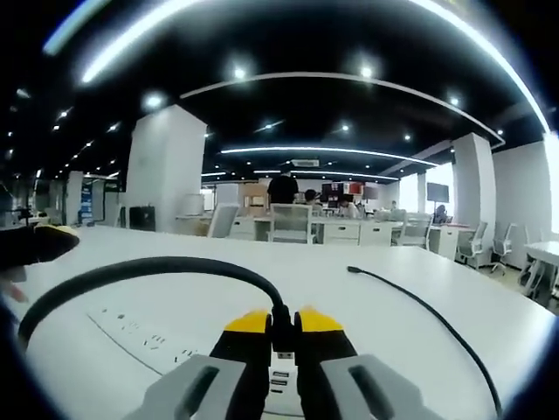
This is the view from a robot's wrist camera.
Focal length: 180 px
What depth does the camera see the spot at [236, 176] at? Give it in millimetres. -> 5582 mm, roughly.
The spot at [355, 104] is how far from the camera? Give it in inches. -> Approximately 110.7 in.
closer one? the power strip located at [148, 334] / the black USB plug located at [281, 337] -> The black USB plug is in front.
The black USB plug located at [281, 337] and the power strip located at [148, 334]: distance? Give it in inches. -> ~6.4 in
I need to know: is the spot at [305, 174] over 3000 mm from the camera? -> Yes.
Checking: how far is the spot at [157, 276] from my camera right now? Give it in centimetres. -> 29.3 cm.
